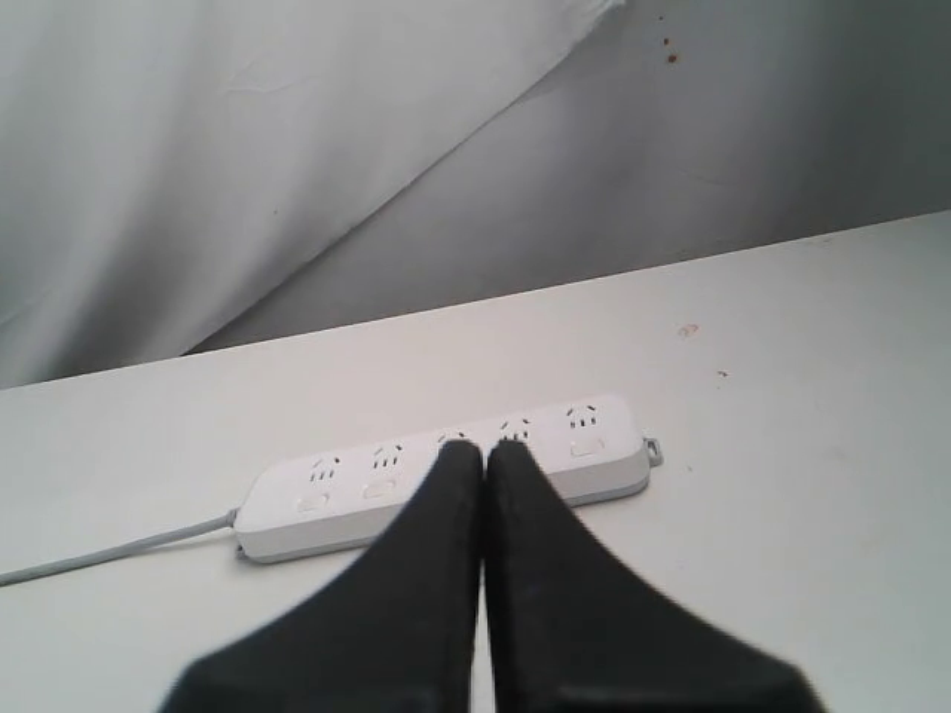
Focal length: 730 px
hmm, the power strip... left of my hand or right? Left.
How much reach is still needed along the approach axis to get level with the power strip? 10.6 in.
